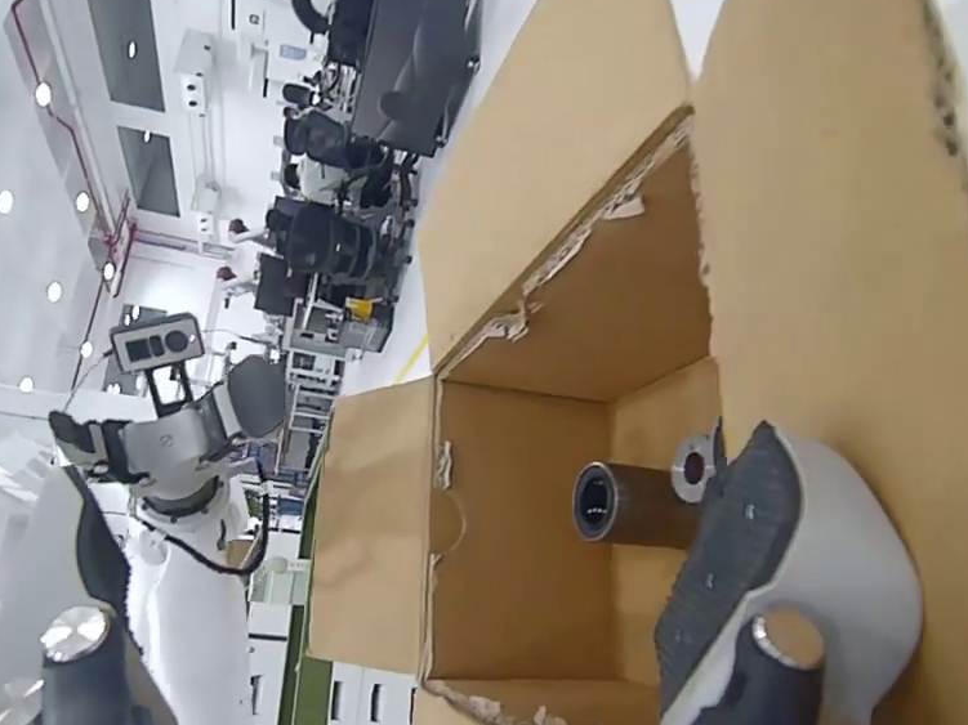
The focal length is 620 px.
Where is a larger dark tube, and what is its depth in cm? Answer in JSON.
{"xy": [629, 506], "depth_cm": 37.2}
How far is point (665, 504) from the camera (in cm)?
37.4
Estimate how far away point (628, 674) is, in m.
0.45
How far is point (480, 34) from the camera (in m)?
3.42
